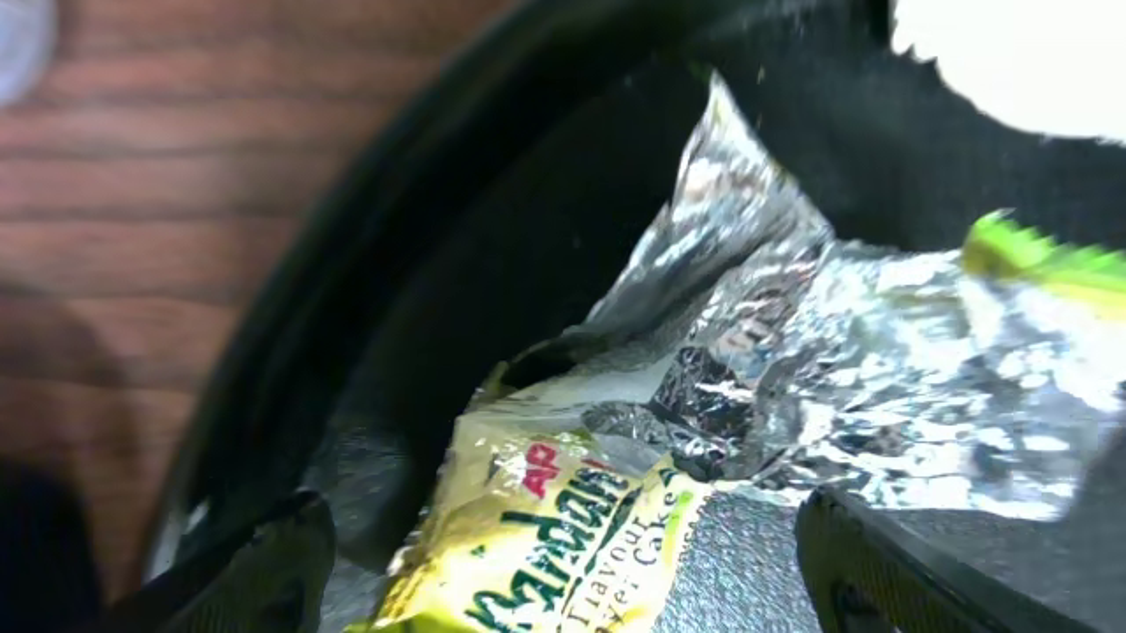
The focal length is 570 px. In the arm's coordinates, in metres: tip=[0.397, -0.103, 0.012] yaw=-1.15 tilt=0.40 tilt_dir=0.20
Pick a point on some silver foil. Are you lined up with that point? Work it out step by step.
Silver foil: at (905, 380)
Going straight down, the gripper lands at: (561, 519)
Error right in the picture ≈ 0.058 m
Error up in the picture ≈ 0.024 m
Picture right, in the arm's axes = (cos(yaw), sin(yaw)) = (cos(-1.15), sin(-1.15)) = (0.408, -0.913)
Picture up, in the arm's axes = (-sin(yaw), cos(yaw)) = (0.913, 0.408)
Move = error right × picture right + error up × picture up = 0.058 × (0.408, -0.913) + 0.024 × (0.913, 0.408) = (0.046, -0.043) m
Target = tip + move = (0.397, -0.103) + (0.046, -0.043) = (0.443, -0.146) m
Distance to move = √(0.046² + (-0.043)²) = 0.063 m
Lined up (within 0.02 m)? 0.063 ≥ 0.02, so no
